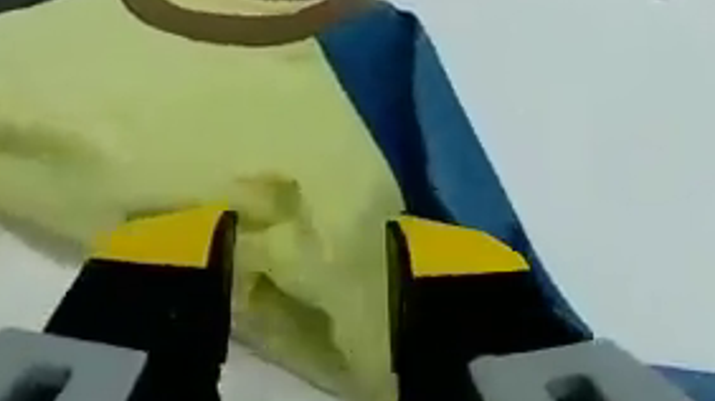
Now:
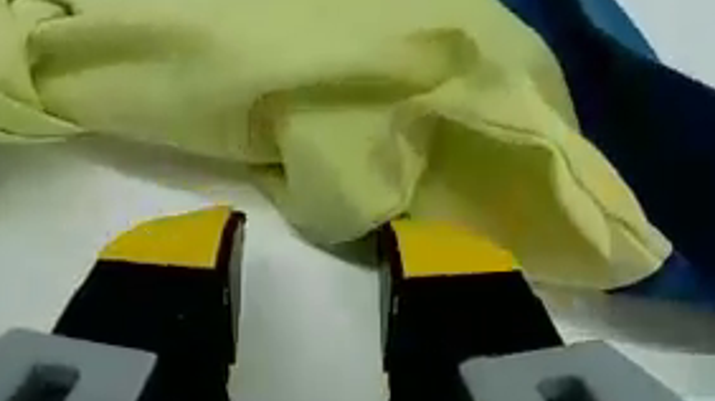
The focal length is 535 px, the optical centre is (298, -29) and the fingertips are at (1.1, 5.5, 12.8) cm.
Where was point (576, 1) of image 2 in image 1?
[437, 140]
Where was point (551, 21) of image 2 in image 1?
[407, 160]
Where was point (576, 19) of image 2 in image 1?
[432, 159]
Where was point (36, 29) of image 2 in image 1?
out of view
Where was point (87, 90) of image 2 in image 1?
out of view
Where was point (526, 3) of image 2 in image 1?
[389, 138]
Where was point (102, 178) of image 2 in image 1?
[10, 244]
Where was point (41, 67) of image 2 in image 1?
out of view
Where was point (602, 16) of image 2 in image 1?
[457, 158]
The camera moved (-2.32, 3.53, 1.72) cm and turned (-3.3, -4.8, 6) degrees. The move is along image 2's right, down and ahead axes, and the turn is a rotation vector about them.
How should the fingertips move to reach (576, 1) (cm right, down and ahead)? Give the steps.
In image 1: (437, 140)
Lens distortion: too large to triangulate
Depth ≈ 14.7 cm
Right of the camera ≈ 8.5 cm
Down from the camera ≈ 0.9 cm
From the fingertips = (right, down, depth) − fingertips = (8.5, 0.9, 14.7) − (1.1, 5.5, 12.8) = (7.4, -4.6, 1.9) cm
Is that point where the fingertips would close? no
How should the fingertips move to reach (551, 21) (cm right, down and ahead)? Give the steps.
In image 1: (407, 160)
Lens distortion: too large to triangulate
Depth ≈ 15.8 cm
Right of the camera ≈ 8.1 cm
Down from the camera ≈ 1.6 cm
From the fingertips = (right, down, depth) − fingertips = (8.1, 1.6, 15.8) − (1.1, 5.5, 12.8) = (7.0, -3.9, 3.0) cm
Is that point where the fingertips would close? no
